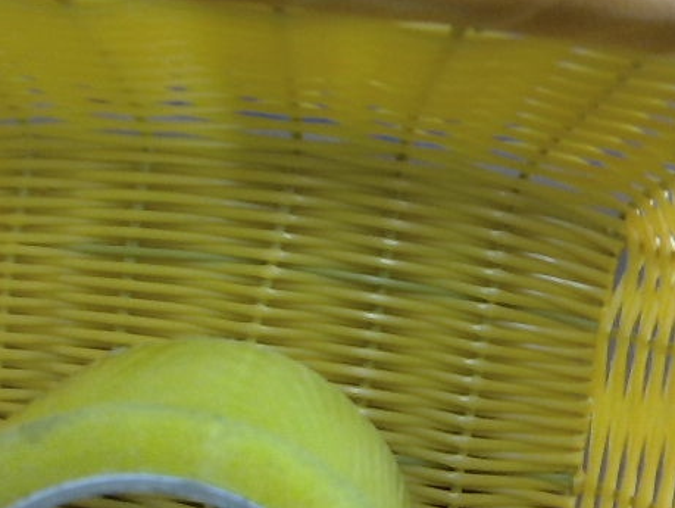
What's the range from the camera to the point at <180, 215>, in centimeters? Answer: 19.6 cm
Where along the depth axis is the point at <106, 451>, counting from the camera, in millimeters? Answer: 109 mm
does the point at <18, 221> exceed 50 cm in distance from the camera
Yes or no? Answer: No
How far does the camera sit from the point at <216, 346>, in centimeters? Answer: 13.9 cm
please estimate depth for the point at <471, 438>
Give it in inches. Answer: 7.6 in
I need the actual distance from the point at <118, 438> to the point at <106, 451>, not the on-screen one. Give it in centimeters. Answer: 0.3 cm
